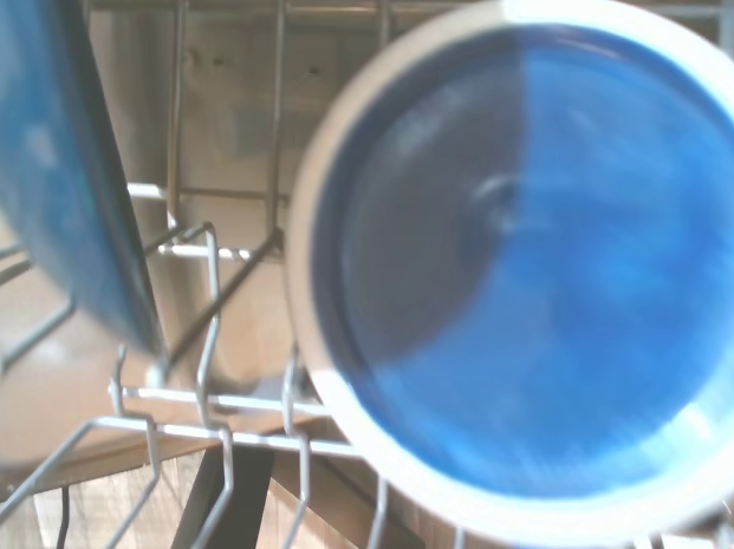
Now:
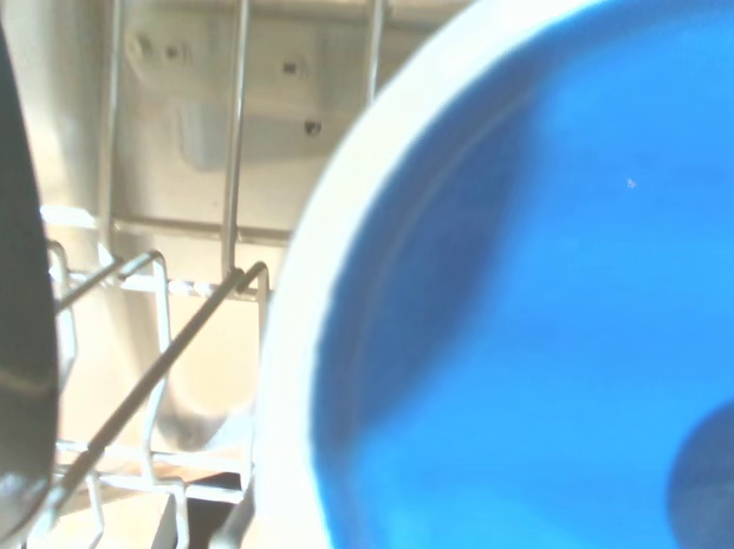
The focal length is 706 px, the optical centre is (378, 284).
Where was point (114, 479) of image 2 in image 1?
[169, 428]
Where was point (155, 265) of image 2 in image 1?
[207, 234]
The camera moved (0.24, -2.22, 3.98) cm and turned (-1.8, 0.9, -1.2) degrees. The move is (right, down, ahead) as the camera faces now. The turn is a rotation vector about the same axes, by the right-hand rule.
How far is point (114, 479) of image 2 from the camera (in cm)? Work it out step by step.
Match in image 1: (169, 428)
Lens distortion: small
With the camera's turn undone = (169, 428) rotated by (1.8, -0.9, 1.2) degrees = (155, 401)
Disparity in y = 401 - 479 = -78 px
Pixels from centre = 401 - 284 = 117 px
Depth = (focal length * move down - pixels from centre * move ahead) / disparity = (706 * (-2.22) - 117 * 3.98) / (-78) = (-1567.32 - 465.66) / (-78) = -2032.98 / (-78) = 26.1 cm
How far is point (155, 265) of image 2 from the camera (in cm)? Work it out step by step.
Match in image 1: (207, 234)
Lens distortion: small
With the camera's turn undone = (207, 234) rotated by (1.8, -0.9, 1.2) degrees = (196, 208)
Disparity in y = 208 - 265 = -57 px
Pixels from centre = 208 - 284 = -76 px
Depth = (focal length * move down - pixels from centre * move ahead) / disparity = (706 * (-2.22) - (-76) * 3.98) / (-57) = (-1567.32 - (-302.48)) / (-57) = -1264.84 / (-57) = 22.2 cm
